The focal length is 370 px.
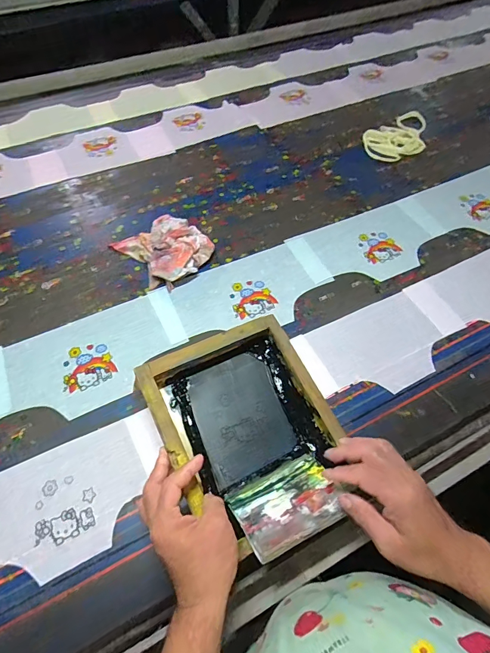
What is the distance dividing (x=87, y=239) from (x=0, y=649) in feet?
2.021

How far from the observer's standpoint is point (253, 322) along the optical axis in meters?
0.559

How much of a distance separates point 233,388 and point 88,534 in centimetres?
26.5

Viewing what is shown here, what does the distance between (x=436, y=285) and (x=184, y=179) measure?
22.64 inches

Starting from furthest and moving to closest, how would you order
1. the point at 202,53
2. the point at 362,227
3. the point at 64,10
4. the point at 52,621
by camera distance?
1. the point at 64,10
2. the point at 202,53
3. the point at 362,227
4. the point at 52,621

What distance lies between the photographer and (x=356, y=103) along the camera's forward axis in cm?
100.8

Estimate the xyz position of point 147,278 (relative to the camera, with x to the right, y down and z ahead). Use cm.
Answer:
(-18.0, -8.8, 68.0)

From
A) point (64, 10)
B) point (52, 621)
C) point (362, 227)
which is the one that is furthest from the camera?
point (64, 10)

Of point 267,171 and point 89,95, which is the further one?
point 89,95

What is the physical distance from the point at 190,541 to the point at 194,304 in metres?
0.385

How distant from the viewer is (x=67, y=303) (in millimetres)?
647

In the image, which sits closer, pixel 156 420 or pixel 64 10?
pixel 156 420

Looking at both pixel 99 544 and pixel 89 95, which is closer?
pixel 99 544

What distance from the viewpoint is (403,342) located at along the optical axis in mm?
630

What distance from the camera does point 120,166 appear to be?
2.805 ft

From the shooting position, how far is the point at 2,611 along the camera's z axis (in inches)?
16.73

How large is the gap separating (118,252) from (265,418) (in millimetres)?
426

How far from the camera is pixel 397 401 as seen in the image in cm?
57.6

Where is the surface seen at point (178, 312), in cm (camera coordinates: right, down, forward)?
(-11.6, -2.4, 64.3)

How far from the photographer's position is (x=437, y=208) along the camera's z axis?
0.790 metres

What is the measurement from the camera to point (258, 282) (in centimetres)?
68.1

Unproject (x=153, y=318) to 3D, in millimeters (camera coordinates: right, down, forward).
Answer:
(-157, -14, 635)

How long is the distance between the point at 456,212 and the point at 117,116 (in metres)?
0.857
